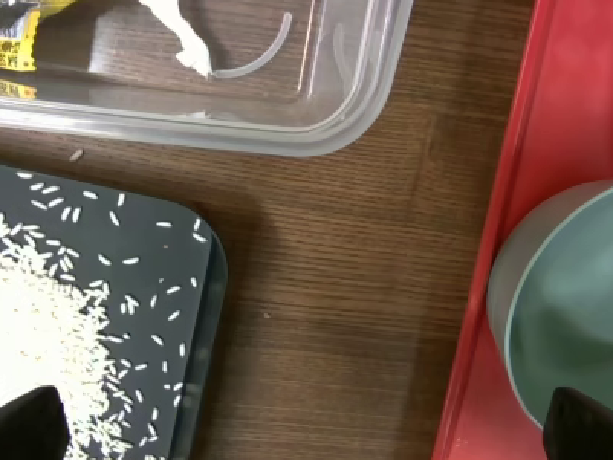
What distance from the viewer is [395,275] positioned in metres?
0.228

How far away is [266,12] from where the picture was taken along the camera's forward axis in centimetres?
19.5

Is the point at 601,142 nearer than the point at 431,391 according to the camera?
Yes

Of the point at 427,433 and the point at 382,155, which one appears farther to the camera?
the point at 427,433

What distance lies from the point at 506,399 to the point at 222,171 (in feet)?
0.586

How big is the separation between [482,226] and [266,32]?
4.96 inches

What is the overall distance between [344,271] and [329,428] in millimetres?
83

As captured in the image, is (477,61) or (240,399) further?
(240,399)

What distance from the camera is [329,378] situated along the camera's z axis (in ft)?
0.782

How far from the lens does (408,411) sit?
24.6 cm

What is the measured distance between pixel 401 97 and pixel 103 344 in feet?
0.556

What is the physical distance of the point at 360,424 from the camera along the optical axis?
9.67 inches

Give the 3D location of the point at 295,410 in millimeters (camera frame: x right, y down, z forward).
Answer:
(-5, 88, 241)

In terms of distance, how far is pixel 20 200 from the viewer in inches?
8.01

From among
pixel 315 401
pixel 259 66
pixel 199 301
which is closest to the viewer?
pixel 259 66

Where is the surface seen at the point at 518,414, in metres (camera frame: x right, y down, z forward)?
(0.108, 0.094, 0.250)

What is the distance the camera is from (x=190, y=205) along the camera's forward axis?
213mm

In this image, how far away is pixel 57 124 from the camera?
11.5cm

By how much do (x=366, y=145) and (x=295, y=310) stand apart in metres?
0.081

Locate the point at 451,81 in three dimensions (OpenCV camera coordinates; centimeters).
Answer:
(6.1, -6.3, 21.0)

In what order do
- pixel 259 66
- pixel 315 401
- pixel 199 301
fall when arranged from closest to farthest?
pixel 259 66, pixel 199 301, pixel 315 401

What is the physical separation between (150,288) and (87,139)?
67mm

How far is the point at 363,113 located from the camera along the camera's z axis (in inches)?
4.29
